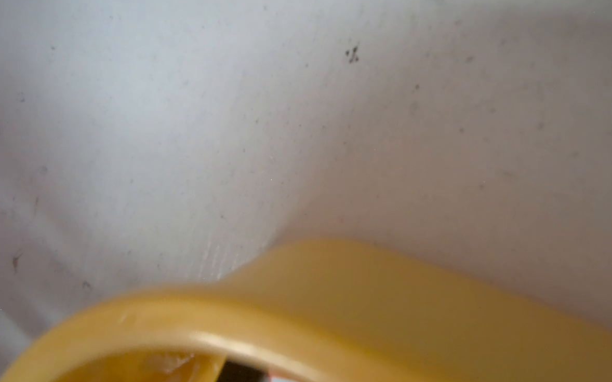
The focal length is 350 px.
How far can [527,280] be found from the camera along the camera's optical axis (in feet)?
0.291

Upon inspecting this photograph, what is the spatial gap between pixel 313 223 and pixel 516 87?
2.42 inches

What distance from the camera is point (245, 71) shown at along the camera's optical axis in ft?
0.331

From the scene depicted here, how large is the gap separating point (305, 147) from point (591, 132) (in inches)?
2.68

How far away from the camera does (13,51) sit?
130 mm

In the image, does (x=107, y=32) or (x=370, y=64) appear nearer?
(x=370, y=64)

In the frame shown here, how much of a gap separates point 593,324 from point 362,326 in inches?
2.13

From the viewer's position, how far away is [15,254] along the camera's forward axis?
0.148m

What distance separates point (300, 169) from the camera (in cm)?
10.1

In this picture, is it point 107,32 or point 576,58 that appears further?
point 107,32

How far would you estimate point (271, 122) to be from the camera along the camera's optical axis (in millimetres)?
101

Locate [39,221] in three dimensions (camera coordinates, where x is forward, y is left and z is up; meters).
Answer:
(0.140, 0.105, -0.011)

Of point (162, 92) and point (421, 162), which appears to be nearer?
point (421, 162)

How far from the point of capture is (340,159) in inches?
3.83

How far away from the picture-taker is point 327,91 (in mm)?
94

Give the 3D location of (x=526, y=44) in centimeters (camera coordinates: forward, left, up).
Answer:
(7.8, -5.1, 3.2)

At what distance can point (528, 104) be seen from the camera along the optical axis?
8.0 centimetres

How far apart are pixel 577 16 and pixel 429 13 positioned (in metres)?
0.031

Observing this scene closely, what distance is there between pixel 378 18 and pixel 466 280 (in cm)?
6.7

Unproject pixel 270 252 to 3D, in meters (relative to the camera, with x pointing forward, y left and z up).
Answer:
(0.108, 0.011, -0.017)

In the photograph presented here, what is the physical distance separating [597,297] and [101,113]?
15.2 cm
